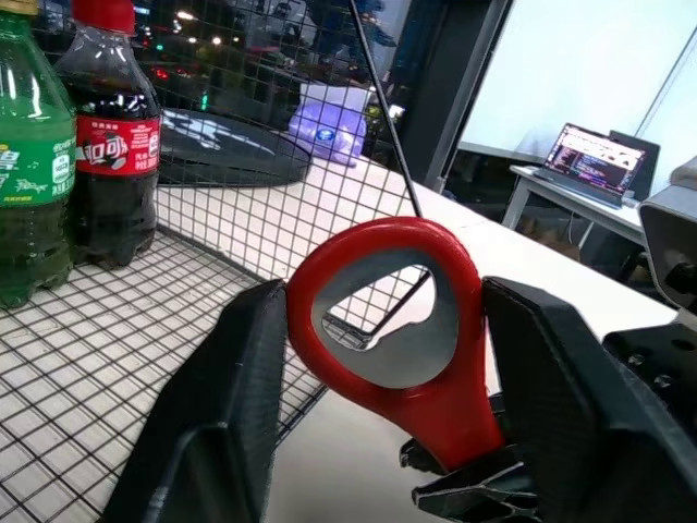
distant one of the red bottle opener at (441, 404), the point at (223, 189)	The point at (223, 189)
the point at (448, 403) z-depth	10.8 cm
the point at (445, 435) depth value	10.9 cm
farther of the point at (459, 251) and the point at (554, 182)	The point at (554, 182)
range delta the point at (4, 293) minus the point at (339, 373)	11.4 cm
